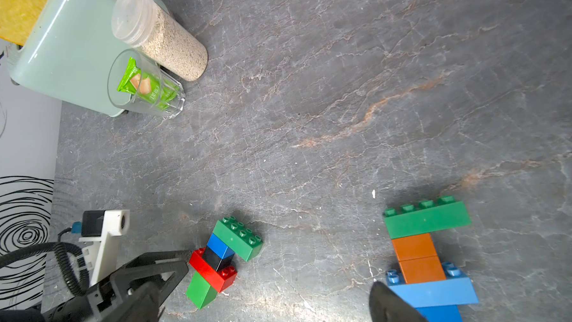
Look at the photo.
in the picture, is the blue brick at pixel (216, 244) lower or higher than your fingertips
higher
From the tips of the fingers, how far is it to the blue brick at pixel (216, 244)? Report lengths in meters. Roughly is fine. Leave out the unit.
0.22
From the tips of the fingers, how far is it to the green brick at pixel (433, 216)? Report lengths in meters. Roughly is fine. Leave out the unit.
0.18
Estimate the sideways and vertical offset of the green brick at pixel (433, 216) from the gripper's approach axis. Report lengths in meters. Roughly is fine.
right: 0.15, down: 0.03
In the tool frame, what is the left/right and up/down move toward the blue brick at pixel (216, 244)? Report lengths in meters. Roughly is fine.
left: 0.07, down: 0.13
